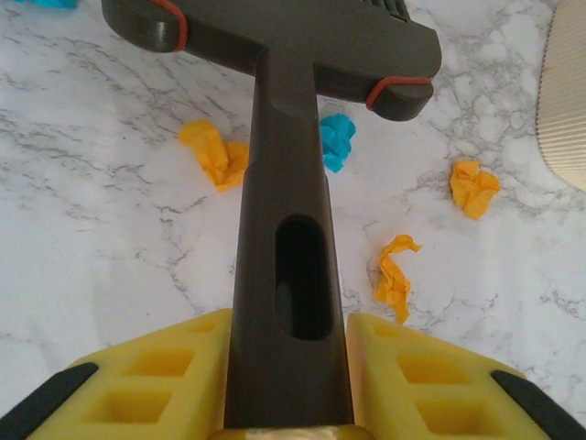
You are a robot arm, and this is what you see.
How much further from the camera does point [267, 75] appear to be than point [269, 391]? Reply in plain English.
The camera's distance to point [267, 75] is greater than its distance to point [269, 391] by 44 millimetres.

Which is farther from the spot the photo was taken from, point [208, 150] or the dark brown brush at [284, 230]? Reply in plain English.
In this photo, of point [208, 150] and the dark brown brush at [284, 230], the more distant one is point [208, 150].

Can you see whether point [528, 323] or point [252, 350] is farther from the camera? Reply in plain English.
Of the two, point [528, 323] and point [252, 350], the farther is point [528, 323].

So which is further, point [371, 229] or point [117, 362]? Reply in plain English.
Of the two, point [371, 229] and point [117, 362], the farther is point [371, 229].

